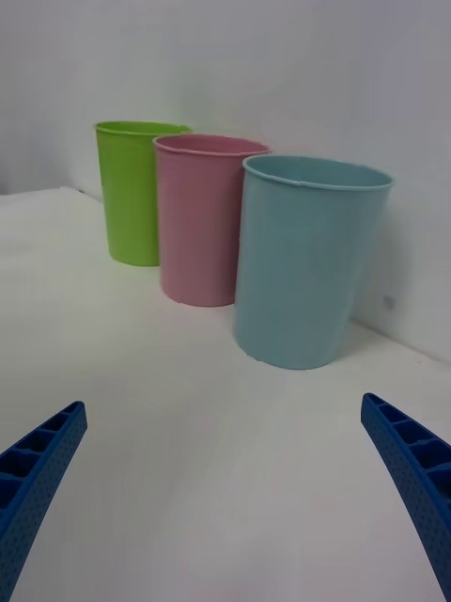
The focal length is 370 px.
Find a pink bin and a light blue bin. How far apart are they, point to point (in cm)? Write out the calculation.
Pink bin: pixel (199, 189), depth ~ 46.6 cm
Light blue bin: pixel (304, 243), depth ~ 37.2 cm
Difference in the image plane ~ 13.9 cm
Depth difference = 46.6 - 37.2 = 9.4 cm
Distance = sqrt(difference in the image plane**2 + depth difference**2) = sqrt(13.9**2 + 9.4**2) = 16.8 cm
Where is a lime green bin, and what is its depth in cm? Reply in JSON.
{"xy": [126, 157], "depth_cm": 56.3}
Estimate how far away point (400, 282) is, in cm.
49.7
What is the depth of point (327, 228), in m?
0.361
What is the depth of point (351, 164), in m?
0.454
